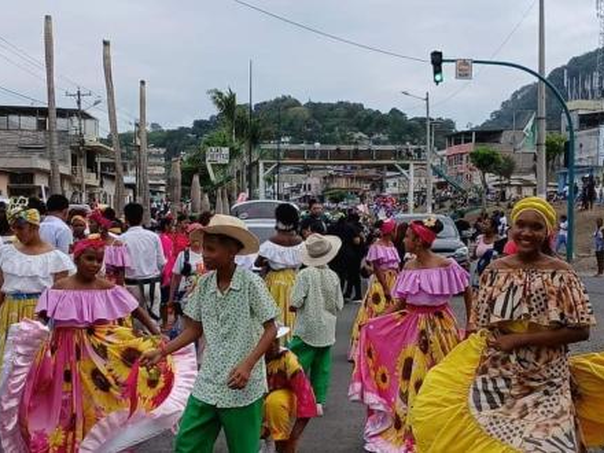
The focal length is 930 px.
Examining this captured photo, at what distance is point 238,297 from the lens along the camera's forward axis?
17.3 ft

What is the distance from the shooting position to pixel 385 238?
11484 mm

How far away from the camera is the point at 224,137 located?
6259cm

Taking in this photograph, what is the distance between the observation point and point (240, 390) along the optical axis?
17.0ft

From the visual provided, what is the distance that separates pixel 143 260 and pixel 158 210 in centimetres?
4102

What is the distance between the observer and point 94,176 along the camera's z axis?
75875mm

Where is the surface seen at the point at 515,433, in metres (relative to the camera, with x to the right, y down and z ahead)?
(1.03, 1.00, 4.48)

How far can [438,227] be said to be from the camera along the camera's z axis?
7523mm

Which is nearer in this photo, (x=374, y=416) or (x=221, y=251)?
(x=221, y=251)

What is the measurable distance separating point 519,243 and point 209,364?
183 centimetres

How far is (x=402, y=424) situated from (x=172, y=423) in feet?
6.30

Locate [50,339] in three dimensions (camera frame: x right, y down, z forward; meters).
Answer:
(-1.68, 0.76, 6.20)

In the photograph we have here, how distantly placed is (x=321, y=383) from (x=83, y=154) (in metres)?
61.4

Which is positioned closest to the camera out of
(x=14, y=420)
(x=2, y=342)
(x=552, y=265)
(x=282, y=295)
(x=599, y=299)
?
(x=552, y=265)

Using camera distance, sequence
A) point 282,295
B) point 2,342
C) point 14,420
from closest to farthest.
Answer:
point 14,420
point 2,342
point 282,295

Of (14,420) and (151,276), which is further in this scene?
(151,276)

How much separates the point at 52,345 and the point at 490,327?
9.69 ft

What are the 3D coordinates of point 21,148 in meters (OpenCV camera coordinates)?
(-19.18, -5.30, 63.37)

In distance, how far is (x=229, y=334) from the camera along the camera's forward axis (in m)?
5.22

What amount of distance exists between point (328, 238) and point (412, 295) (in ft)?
6.35

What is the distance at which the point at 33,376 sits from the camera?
6090mm

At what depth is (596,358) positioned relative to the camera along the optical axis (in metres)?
5.00

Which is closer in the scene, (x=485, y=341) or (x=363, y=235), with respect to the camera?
(x=485, y=341)
